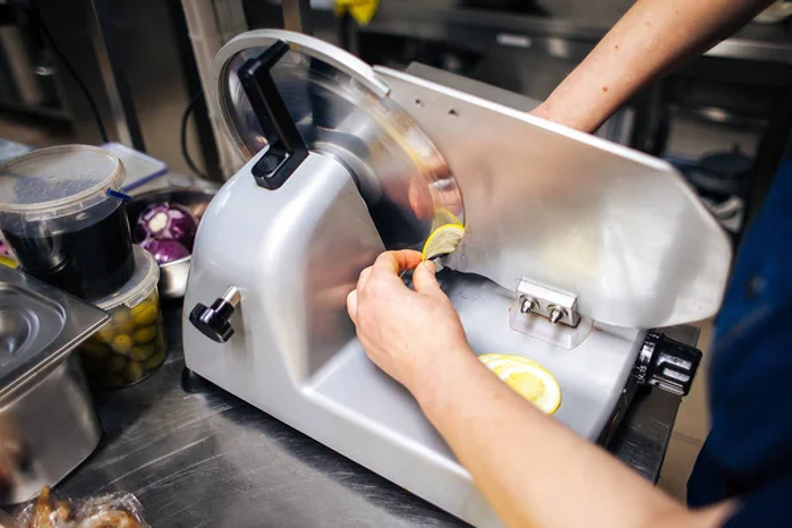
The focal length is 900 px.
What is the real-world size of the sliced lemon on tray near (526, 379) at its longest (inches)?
3.1in
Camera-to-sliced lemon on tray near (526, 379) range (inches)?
30.8in
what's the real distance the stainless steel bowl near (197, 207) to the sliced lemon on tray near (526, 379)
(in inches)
19.5in
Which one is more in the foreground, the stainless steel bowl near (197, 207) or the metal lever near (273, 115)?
the metal lever
